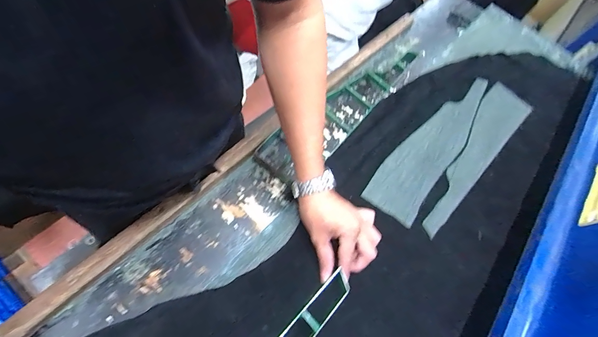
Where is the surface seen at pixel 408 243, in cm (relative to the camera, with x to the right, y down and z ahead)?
(17.7, 12.2, 48.2)

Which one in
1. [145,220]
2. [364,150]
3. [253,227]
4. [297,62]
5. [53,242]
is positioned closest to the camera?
[297,62]

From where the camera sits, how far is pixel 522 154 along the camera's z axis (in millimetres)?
591

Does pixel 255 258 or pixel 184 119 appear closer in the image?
pixel 184 119

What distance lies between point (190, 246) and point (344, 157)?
303mm

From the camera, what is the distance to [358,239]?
16.91 inches

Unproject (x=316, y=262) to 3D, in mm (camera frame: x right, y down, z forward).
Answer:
(25, 138, 436)

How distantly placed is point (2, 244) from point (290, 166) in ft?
4.552

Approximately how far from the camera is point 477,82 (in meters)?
0.718

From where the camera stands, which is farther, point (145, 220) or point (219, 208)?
point (219, 208)

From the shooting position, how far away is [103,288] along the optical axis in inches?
15.91

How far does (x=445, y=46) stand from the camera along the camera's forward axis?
76.7 cm

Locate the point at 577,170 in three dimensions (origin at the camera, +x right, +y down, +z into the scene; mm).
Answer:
(444, 4, 473)

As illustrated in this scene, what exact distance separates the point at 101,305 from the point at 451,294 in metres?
0.488

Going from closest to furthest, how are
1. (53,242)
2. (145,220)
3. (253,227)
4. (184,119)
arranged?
(184,119) → (145,220) → (253,227) → (53,242)

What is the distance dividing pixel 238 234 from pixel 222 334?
0.459 feet

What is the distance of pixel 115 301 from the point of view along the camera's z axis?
40.1 centimetres

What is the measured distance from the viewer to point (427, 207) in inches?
20.54

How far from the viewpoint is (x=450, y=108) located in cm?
66.2

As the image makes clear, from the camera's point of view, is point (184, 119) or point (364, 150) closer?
point (184, 119)

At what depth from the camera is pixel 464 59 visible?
75.2 centimetres

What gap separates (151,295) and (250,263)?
0.140 meters

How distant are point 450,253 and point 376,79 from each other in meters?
0.387
